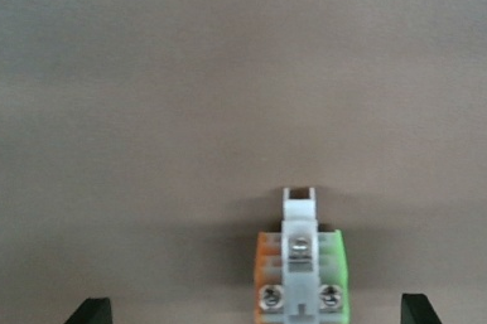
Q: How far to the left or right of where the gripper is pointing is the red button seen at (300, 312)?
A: I'd say 0.5 inches right.
